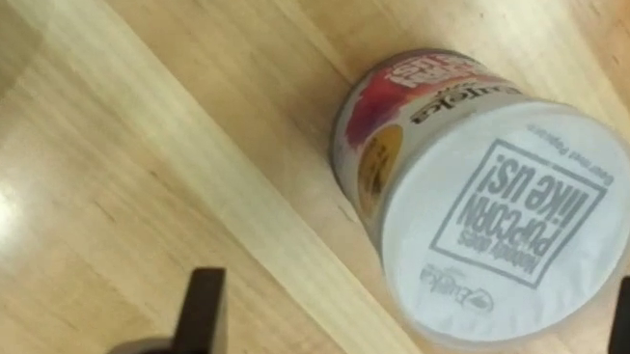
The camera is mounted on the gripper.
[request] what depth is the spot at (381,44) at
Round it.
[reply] 11 in
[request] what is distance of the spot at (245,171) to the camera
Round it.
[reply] 11 in
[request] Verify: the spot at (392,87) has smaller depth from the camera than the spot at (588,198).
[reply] no
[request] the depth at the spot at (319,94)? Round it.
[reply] 11 in
